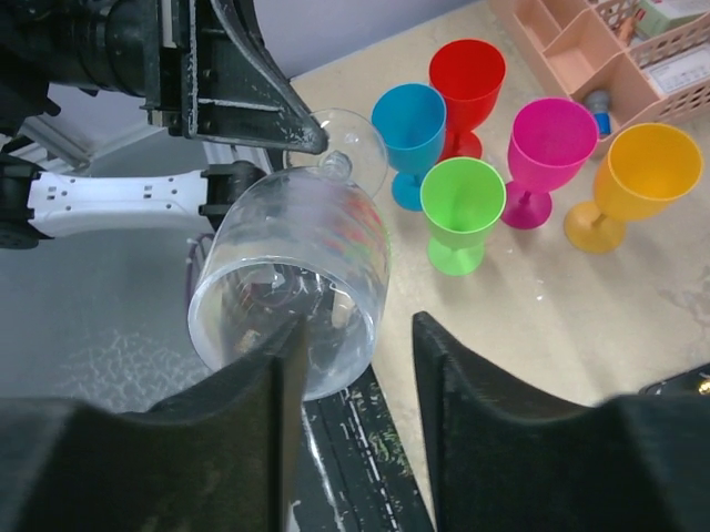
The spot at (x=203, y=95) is 36.4 centimetres above the table.
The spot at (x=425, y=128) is 11.0 centimetres above the table.
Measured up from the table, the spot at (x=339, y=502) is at 0.0 centimetres.
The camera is 56.6 centimetres above the table.
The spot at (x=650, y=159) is 13.1 centimetres above the table.
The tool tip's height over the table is 42.0 centimetres.
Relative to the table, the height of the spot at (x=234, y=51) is 37.4 centimetres.
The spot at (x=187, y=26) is 39.2 centimetres above the table.
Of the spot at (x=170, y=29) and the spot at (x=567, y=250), the spot at (x=170, y=29) is higher.
